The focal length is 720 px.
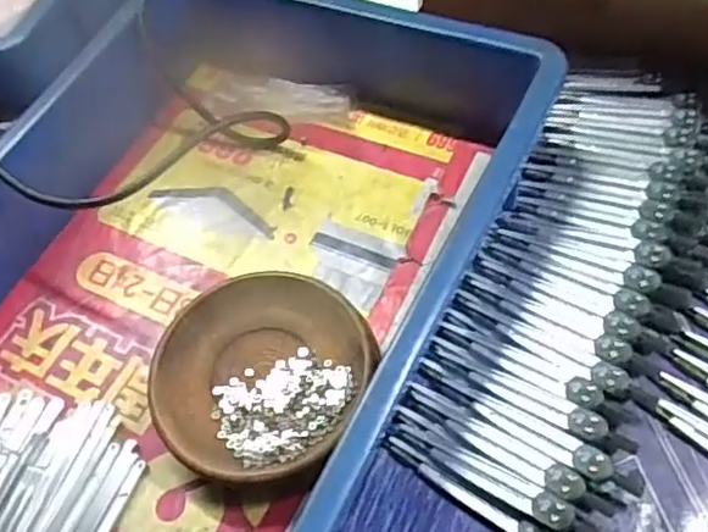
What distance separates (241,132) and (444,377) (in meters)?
0.221

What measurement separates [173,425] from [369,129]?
0.234 meters

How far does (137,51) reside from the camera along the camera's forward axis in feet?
1.568

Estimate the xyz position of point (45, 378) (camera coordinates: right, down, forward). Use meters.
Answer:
(-0.179, 0.065, 0.416)

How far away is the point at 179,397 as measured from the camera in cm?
37.2

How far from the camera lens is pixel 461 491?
35.4 cm

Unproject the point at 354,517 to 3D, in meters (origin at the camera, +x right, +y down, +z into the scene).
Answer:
(0.000, 0.126, 0.358)

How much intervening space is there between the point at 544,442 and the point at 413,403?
0.070 metres

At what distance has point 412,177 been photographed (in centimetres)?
45.6

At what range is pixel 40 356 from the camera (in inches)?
16.73

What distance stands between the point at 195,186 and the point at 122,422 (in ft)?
0.535

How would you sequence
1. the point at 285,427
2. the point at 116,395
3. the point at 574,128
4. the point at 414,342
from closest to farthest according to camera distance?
the point at 414,342
the point at 285,427
the point at 116,395
the point at 574,128

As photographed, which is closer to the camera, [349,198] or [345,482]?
[345,482]

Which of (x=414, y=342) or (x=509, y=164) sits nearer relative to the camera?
(x=414, y=342)

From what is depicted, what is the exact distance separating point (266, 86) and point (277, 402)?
0.221m

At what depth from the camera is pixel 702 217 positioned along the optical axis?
40.7 cm

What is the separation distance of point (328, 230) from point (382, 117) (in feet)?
0.314

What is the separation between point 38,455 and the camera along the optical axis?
14.83 inches

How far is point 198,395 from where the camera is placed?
0.374m

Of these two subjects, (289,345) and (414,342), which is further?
(289,345)

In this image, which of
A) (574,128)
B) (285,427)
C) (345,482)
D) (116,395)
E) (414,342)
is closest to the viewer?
(345,482)

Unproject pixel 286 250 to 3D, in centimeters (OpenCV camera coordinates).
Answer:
(-4.1, -0.9, 44.0)

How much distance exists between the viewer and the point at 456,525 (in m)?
0.350
